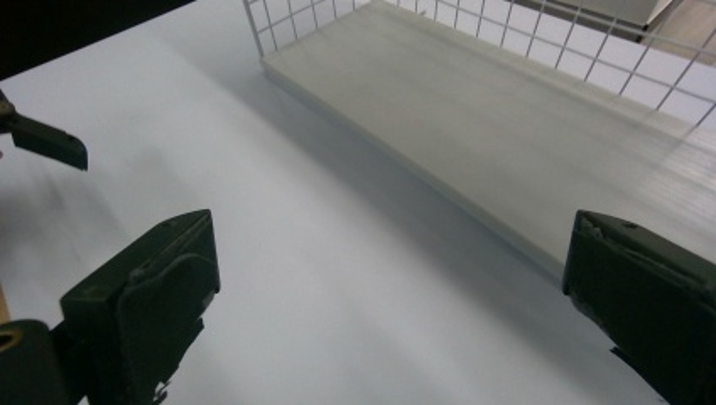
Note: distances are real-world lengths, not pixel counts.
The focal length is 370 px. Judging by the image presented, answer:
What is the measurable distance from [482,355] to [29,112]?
0.430 metres

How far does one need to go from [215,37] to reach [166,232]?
38.1cm

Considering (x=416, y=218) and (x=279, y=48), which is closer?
(x=416, y=218)

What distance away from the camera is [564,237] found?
0.202 meters

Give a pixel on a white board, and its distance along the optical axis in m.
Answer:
(473, 127), 0.259 m

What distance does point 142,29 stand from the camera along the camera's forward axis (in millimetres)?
415

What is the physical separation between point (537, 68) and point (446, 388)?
9.91 inches

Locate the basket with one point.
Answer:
[524,26]

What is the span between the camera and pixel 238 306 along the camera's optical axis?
21.2cm

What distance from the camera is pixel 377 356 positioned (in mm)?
189

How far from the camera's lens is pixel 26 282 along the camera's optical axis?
0.233 metres

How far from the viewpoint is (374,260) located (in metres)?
0.222

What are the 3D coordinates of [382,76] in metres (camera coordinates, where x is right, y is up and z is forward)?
(0.021, 0.103, 0.302)

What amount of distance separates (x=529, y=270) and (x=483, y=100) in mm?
134

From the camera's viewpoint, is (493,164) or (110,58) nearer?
(493,164)

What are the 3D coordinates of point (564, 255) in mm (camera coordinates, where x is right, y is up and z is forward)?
(111, -29, 195)

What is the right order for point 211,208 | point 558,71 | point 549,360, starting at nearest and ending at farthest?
point 549,360 → point 211,208 → point 558,71

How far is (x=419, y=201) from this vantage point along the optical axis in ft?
0.800

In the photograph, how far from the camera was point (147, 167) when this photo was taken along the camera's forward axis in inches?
11.17
